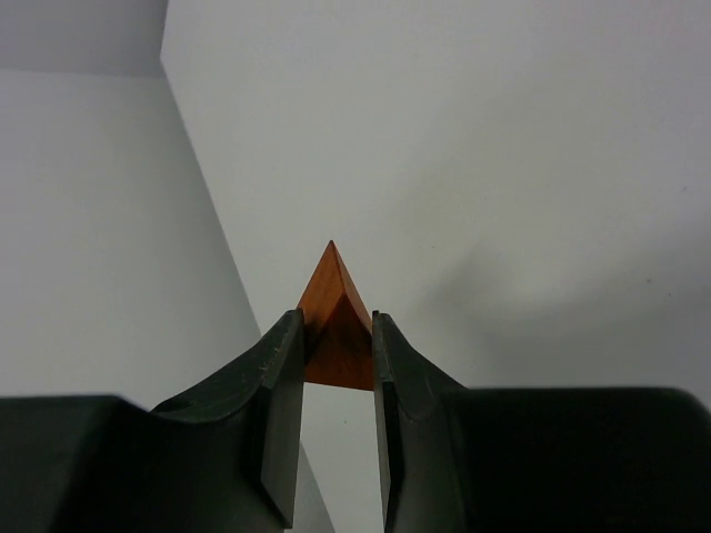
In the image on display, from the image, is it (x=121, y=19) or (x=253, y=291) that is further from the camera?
(x=121, y=19)

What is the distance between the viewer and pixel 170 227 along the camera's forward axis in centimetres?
60.0

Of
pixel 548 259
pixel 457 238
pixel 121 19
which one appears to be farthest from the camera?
pixel 121 19

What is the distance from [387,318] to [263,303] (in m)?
0.34

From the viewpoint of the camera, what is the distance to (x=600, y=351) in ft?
0.60

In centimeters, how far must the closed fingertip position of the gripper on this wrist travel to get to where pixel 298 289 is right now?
24.5

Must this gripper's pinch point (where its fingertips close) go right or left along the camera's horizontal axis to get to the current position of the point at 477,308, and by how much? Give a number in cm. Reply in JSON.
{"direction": "right", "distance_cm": 6.9}

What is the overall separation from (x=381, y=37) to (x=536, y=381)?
20.6 cm

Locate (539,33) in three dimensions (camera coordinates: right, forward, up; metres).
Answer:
(0.074, 0.178, 0.096)

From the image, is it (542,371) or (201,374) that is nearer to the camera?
(542,371)

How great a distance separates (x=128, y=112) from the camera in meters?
0.64

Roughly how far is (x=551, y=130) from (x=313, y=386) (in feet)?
1.00

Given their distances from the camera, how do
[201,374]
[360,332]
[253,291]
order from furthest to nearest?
[201,374], [253,291], [360,332]

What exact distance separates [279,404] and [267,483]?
0.051ft

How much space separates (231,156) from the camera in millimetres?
453

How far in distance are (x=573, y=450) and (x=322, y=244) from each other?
31.6cm

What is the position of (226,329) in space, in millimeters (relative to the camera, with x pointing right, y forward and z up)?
(-178, 578, -83)

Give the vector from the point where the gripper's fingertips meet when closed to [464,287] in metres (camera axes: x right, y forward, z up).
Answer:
(0.063, 0.086, 0.008)

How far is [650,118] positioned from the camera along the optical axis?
0.500 ft

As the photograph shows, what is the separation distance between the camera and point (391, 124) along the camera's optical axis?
256mm

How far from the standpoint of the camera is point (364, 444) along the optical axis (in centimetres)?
35.1

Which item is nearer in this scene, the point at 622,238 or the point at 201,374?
the point at 622,238

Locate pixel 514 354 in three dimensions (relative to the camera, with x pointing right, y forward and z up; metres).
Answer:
(0.078, 0.217, -0.044)

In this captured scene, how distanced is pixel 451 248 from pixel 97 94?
2.076 ft

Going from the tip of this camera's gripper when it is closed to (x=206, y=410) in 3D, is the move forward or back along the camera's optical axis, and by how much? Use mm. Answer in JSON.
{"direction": "back", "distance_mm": 83}

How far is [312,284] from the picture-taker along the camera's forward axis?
0.16 m

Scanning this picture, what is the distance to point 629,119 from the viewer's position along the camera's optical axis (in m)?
0.16
